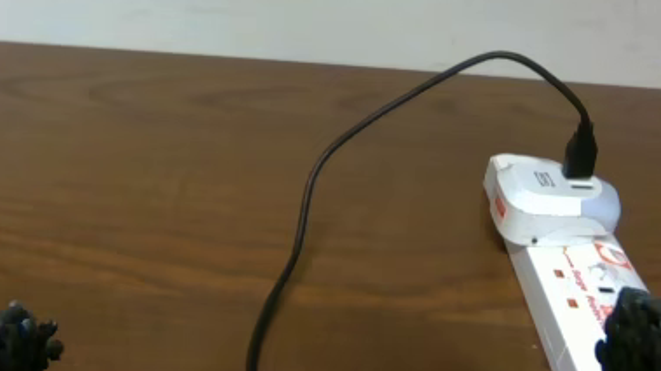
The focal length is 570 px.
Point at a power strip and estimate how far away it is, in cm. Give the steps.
Position in the image: (553, 213)
Edges: (528, 307), (633, 267)
Size in pixels = √((633 - 528)² + (307 - 267)²) = 112 px
True size ≈ 6.4 cm
Depth = focal length × true size / size in pixels = 570 × 6.4 / 112 = 32.6 cm
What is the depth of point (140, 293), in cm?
32.2
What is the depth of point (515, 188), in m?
0.329
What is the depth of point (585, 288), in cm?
30.1
